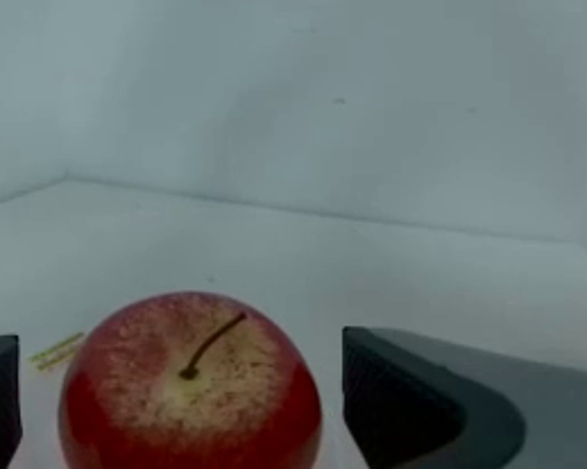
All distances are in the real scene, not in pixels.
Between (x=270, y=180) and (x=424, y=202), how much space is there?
215mm

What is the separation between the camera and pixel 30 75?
351 millimetres

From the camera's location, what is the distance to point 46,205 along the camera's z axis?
1.165ft

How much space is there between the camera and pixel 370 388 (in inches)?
4.00

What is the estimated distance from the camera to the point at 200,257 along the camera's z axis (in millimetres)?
313

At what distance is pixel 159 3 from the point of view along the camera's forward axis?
379 millimetres

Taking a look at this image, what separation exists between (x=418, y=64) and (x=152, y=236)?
0.388 meters

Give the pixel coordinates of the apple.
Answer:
(189, 415)

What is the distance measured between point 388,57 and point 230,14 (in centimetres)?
21.6

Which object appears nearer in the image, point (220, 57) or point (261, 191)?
point (220, 57)

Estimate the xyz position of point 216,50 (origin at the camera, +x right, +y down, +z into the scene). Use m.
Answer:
(-0.095, -0.245, 0.406)

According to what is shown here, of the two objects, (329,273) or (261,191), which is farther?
(261,191)

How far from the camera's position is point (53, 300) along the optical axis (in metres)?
0.203

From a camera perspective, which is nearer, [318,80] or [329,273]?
[329,273]

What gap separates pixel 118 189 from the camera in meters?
0.452

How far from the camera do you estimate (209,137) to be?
1.472ft

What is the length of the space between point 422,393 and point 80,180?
0.548 meters

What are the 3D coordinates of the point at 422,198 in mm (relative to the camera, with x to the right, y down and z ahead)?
(178, -46, 476)
